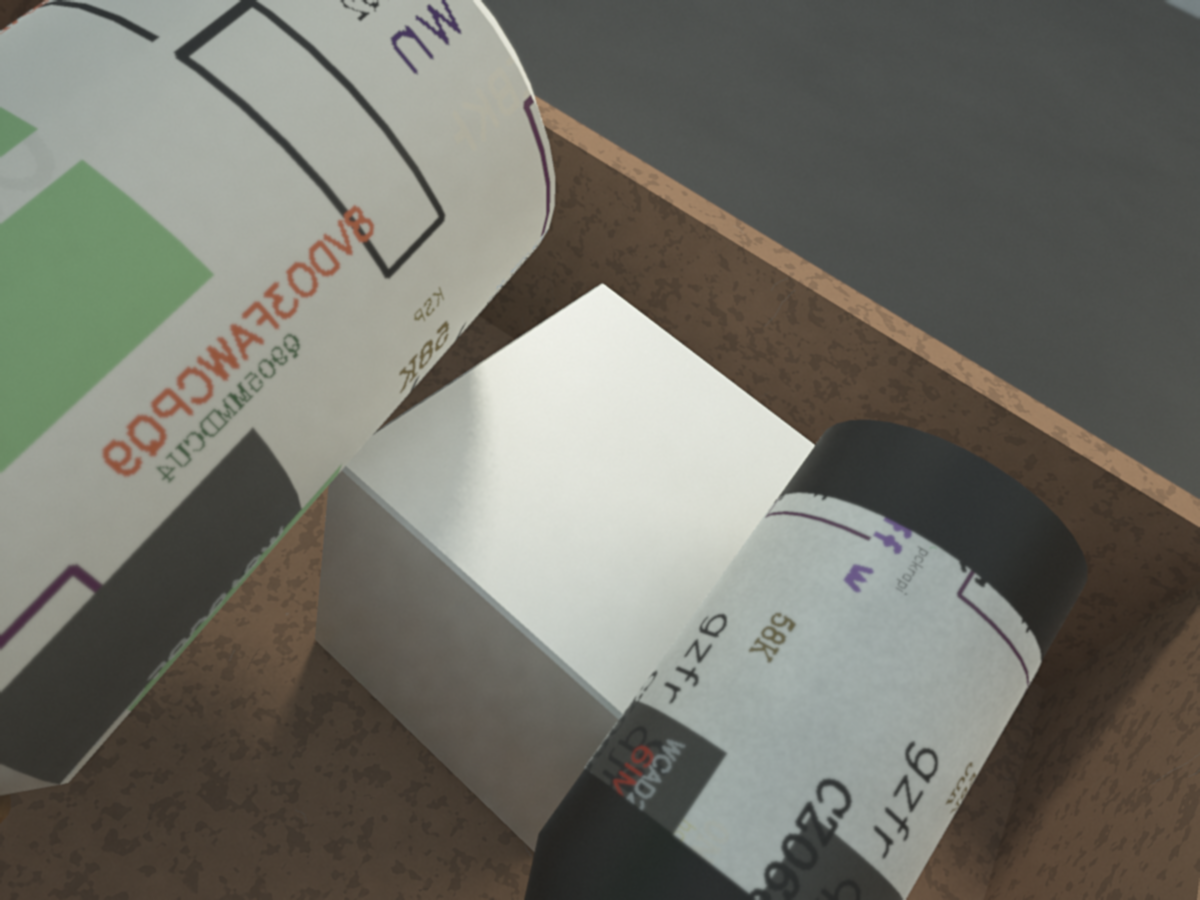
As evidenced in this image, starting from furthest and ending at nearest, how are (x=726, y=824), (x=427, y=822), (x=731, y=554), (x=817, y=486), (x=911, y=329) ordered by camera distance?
(x=911, y=329) → (x=427, y=822) → (x=731, y=554) → (x=817, y=486) → (x=726, y=824)

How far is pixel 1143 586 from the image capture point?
23.3 centimetres

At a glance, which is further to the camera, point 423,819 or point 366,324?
point 423,819

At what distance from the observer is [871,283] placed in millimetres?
374

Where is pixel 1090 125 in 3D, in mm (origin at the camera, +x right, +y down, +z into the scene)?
(265, -175, 520)

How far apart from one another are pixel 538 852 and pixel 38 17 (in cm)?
13.0

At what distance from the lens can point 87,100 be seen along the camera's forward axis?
116 millimetres

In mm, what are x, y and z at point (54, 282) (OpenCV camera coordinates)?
(-62, -19, 109)

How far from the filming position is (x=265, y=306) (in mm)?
122

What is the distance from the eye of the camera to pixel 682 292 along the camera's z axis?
254 millimetres

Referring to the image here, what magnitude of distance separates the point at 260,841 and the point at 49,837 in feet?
0.125

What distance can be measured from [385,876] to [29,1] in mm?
278

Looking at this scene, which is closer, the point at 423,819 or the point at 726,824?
the point at 726,824

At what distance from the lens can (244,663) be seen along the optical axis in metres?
0.213

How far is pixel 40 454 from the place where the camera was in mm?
106

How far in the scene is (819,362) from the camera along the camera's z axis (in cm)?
24.4

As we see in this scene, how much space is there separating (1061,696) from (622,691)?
0.515 feet

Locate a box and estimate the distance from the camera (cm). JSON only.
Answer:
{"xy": [542, 544], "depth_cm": 16.9}
